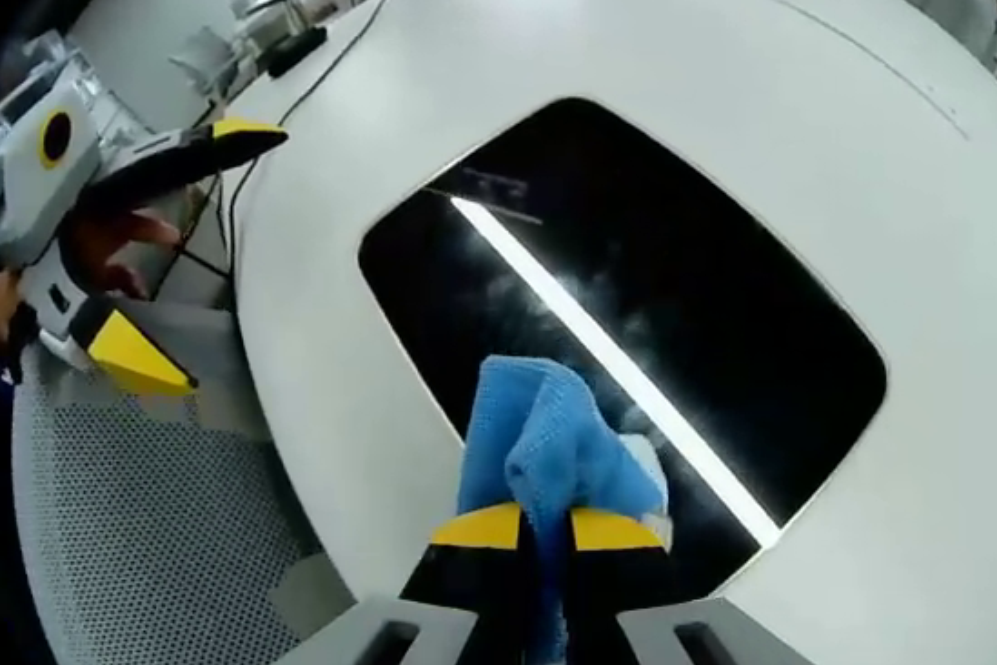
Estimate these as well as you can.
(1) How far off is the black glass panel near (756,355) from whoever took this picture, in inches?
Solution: 5.2 in.
